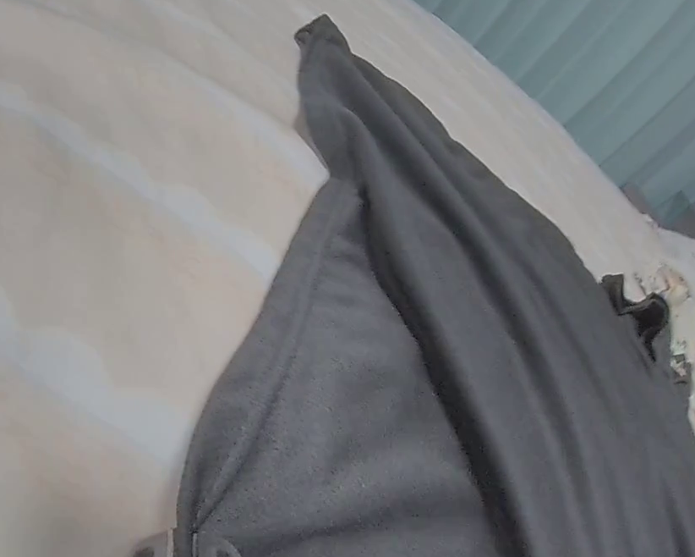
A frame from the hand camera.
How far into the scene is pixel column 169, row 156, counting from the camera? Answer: 15.7 centimeters.
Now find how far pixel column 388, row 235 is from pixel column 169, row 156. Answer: 9.4 centimeters.
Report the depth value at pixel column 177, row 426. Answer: 10.2 centimeters.
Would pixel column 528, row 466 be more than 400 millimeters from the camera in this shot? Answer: No.
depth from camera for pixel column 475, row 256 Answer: 23.5 centimeters.
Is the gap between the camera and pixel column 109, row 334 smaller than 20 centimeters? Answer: Yes.
